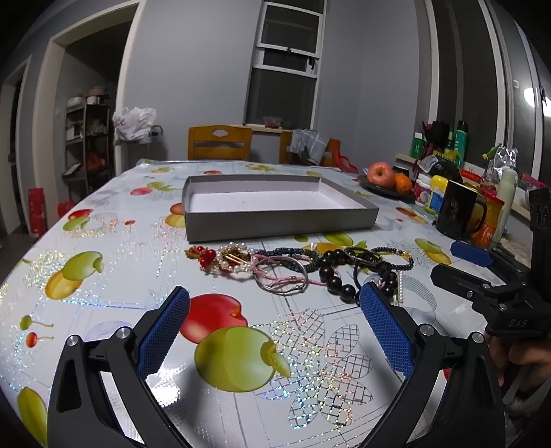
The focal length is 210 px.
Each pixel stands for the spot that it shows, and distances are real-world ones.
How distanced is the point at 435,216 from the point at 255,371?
1.950 ft

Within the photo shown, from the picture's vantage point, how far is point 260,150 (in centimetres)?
144.8

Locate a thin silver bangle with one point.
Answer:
[282,275]

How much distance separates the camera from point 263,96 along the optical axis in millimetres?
1356

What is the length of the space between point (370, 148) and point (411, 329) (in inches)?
61.82

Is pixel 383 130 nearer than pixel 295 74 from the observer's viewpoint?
Yes

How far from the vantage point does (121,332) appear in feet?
0.200

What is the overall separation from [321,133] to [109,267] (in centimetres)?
161.1

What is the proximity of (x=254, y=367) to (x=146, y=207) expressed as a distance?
31.1cm

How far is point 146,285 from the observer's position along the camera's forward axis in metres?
0.161

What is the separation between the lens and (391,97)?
1.065m

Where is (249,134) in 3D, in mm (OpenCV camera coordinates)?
(-165, -587, 1244)

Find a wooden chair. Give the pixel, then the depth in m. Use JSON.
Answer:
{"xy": [220, 141], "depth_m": 1.302}

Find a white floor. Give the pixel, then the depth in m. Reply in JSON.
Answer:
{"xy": [272, 202], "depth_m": 0.387}

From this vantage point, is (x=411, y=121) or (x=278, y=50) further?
(x=278, y=50)

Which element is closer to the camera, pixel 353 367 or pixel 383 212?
pixel 353 367

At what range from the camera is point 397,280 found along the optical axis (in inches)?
8.11

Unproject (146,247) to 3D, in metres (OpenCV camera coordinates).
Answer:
(-0.149, 0.023, 0.212)

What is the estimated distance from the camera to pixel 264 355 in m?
0.122

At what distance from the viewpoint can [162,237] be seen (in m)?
0.238
